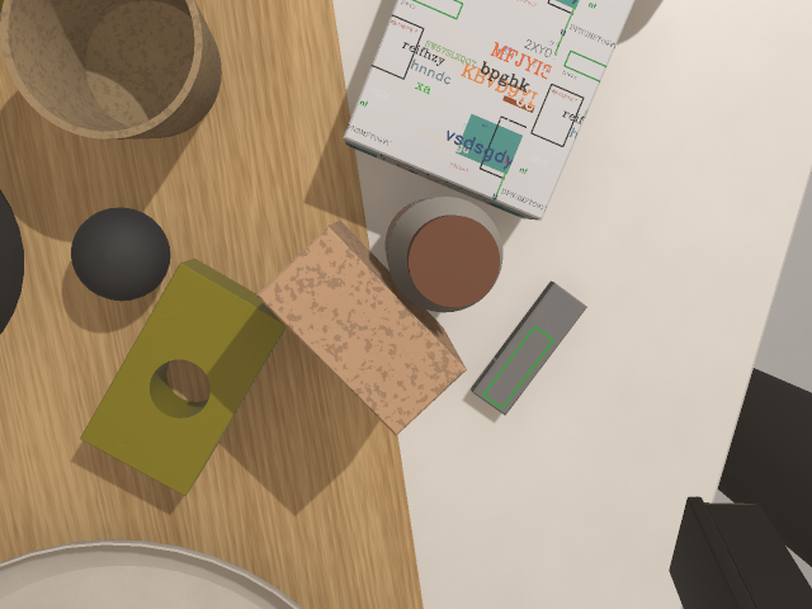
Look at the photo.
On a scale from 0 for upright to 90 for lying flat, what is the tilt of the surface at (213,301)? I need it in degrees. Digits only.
90
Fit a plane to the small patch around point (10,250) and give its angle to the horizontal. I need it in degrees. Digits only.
90
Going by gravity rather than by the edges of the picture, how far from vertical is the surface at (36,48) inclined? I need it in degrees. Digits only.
5
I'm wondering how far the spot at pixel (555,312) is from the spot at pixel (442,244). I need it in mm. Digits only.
117
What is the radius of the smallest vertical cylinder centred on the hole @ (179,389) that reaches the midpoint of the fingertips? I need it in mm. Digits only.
86
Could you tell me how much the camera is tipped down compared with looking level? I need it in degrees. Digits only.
82
